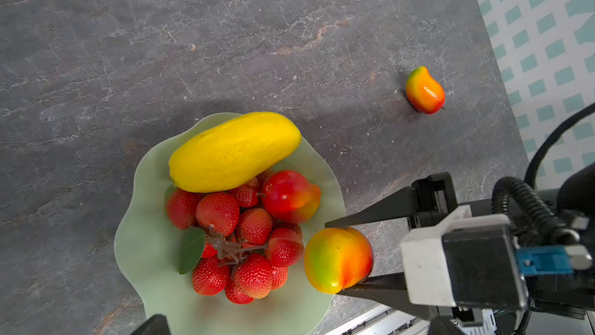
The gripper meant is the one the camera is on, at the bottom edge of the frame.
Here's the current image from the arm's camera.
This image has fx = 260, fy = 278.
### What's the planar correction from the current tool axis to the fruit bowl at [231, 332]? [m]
Move the gripper 0.06 meters left and 0.14 meters down.

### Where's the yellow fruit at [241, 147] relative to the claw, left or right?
Left, no doubt.

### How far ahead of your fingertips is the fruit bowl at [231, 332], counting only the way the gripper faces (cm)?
Estimated 10 centimeters.

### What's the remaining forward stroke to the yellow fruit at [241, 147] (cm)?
About 15 centimeters, forward only.

